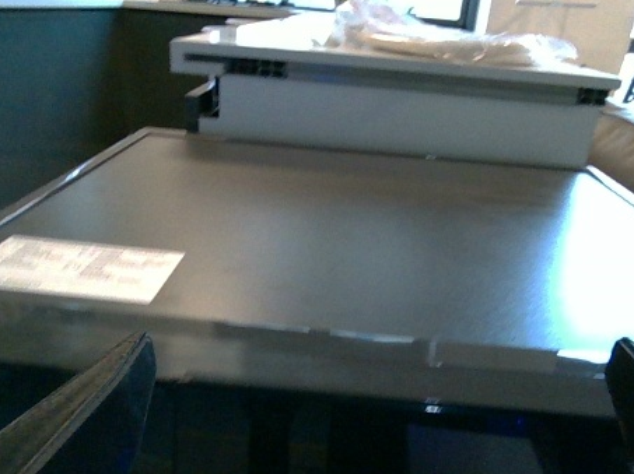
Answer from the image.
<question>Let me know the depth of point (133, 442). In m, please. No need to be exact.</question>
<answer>Maybe 0.09m.</answer>
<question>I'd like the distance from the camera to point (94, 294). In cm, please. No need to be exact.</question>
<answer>Point (94, 294) sits about 31cm away.</answer>
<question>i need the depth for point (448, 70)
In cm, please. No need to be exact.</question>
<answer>It's about 67cm away.</answer>
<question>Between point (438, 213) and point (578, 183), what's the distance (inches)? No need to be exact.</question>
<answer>roughly 9in</answer>
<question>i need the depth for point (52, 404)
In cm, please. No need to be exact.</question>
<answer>It's about 8cm away.</answer>
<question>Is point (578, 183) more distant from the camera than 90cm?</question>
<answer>No</answer>
